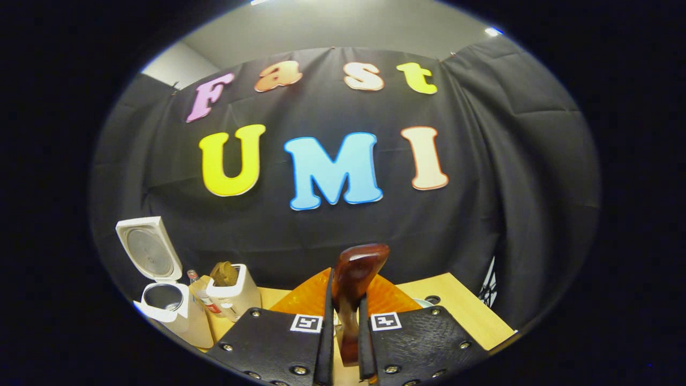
What's the camera's distance to the wooden spoon at pixel (352, 284) in cm?
Answer:
The depth is 8.3 centimeters.
Report the depth value at the spot at pixel (465, 125). Give it in cm.
Answer:
It's about 65.5 centimeters away.
Need depth of the spot at pixel (427, 115) from the camera. Give it in cm.
Answer:
I'd say 63.5 centimeters.
Which of the spot at pixel (377, 192) and the spot at pixel (352, 292) is at the greater distance from the camera?
Answer:
The spot at pixel (377, 192) is further.
